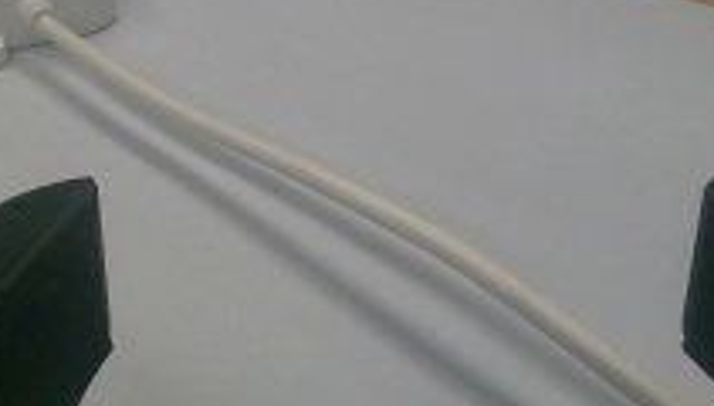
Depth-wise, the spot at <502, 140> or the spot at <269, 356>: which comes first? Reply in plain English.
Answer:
The spot at <269, 356> is nearer the lens.
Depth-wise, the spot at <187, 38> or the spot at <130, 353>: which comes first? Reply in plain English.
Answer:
The spot at <130, 353> is nearer the lens.
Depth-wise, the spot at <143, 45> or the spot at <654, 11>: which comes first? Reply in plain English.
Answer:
The spot at <143, 45> is nearer the lens.
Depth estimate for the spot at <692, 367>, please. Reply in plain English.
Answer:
Depth: 20.0 cm.
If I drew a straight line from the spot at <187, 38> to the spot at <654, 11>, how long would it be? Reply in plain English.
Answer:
roughly 21.3 cm
